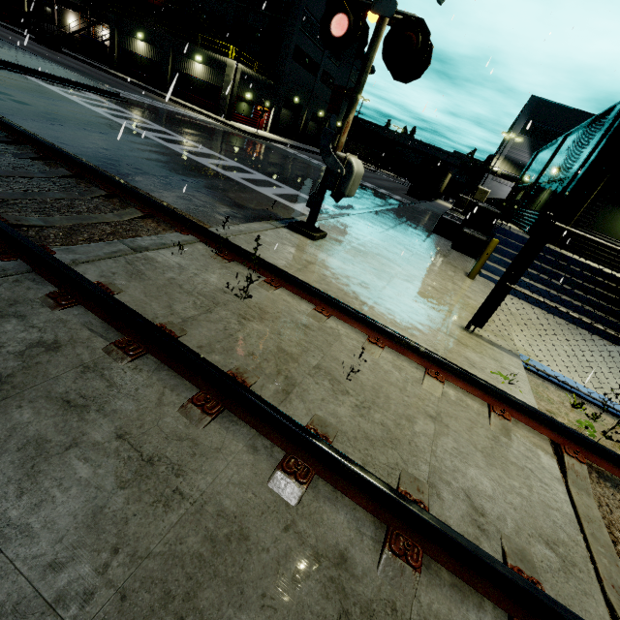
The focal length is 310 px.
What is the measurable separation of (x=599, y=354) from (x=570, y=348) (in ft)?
3.67

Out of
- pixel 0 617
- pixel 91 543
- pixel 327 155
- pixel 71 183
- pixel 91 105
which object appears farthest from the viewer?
pixel 91 105

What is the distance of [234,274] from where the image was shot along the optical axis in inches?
161

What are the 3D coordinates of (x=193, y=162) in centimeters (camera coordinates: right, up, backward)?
(-387, 490, -1028)

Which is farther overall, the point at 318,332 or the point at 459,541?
the point at 318,332

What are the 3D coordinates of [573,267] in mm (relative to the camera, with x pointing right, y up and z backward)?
(8655, 1382, -10164)

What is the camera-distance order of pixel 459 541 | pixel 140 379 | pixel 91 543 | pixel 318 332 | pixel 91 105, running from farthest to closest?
pixel 91 105 > pixel 318 332 > pixel 140 379 > pixel 459 541 > pixel 91 543

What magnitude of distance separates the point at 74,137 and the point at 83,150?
1.21 meters

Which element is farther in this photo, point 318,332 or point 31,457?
point 318,332

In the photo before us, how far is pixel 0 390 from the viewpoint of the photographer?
6.03 feet

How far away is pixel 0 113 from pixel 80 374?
9355mm

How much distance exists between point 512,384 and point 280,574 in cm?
383

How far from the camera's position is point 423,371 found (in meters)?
3.69

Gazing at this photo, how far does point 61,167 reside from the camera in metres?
5.33

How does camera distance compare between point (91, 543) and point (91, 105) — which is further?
point (91, 105)

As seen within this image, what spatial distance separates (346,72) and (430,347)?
5061mm

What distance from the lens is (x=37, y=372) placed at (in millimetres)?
2012

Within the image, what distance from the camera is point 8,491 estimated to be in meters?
1.47

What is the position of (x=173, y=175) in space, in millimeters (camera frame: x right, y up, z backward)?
(-3547, 3496, -8078)

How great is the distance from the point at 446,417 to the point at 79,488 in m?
2.96

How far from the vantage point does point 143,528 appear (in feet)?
5.02

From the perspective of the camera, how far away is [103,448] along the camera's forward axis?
177 centimetres

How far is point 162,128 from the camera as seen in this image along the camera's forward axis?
46.0 feet
